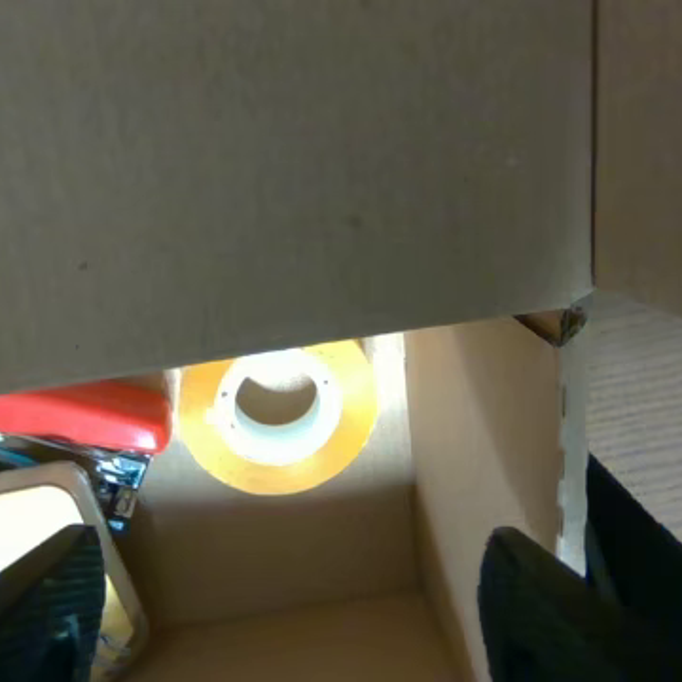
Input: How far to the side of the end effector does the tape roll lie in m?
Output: left 0.004 m
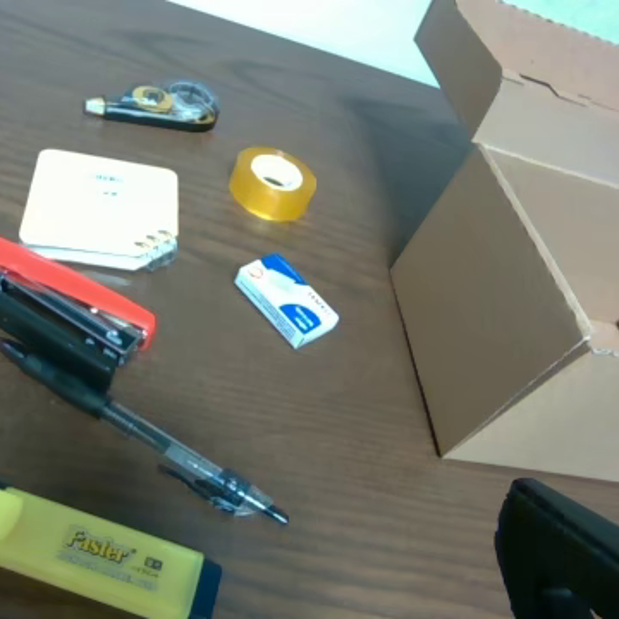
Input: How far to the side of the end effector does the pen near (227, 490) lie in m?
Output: left 0.004 m
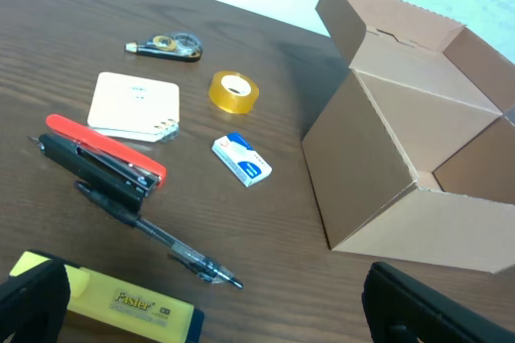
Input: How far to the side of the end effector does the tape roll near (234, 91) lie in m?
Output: right 0.023 m
